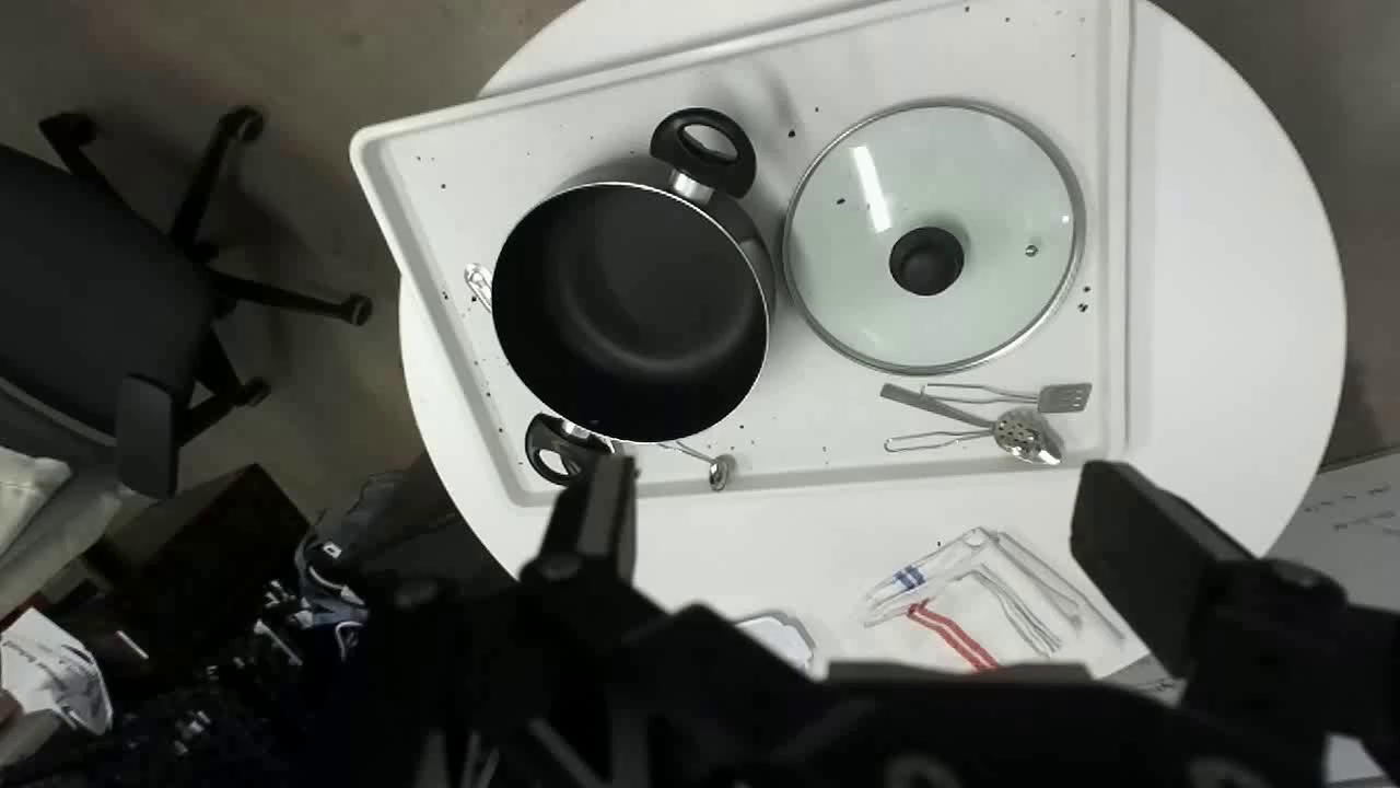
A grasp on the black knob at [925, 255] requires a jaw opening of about 5.9 cm.
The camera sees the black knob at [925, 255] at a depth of 64.6 cm.
